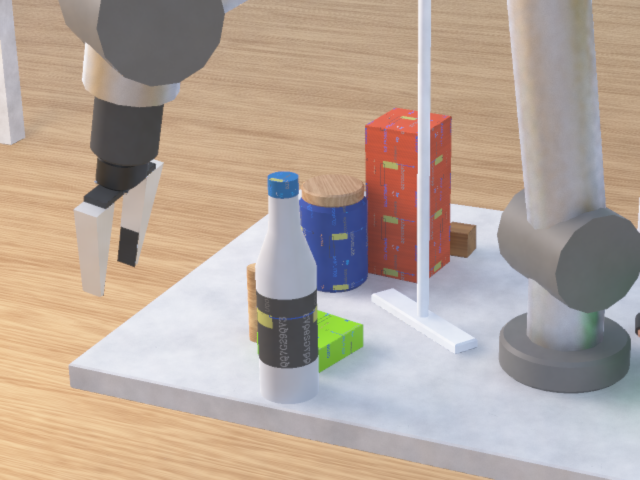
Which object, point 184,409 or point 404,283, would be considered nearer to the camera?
point 184,409

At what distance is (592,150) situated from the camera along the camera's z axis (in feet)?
4.776

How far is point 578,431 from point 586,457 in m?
0.048

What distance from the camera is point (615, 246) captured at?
148.5 centimetres

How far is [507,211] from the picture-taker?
1.548 m

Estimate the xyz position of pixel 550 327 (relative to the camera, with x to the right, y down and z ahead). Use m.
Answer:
(0.233, 0.088, 1.531)

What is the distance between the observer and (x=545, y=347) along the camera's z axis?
1.542 m

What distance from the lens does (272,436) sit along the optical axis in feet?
8.951

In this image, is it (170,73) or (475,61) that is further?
(475,61)

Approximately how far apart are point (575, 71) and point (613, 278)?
21.9cm

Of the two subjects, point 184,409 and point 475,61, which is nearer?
point 184,409

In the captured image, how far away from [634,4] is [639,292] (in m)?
4.067

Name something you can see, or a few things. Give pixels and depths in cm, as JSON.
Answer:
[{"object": "block", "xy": [462, 239], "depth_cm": 184.1}, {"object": "box", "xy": [401, 193], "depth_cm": 174.9}]

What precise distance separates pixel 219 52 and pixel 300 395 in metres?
3.709

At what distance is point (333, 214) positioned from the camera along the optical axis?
67.66 inches

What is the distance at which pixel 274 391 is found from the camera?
1.515 meters

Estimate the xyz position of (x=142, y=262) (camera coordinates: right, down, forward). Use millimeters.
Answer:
(-406, 52, 3475)

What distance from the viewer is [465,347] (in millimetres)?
1613
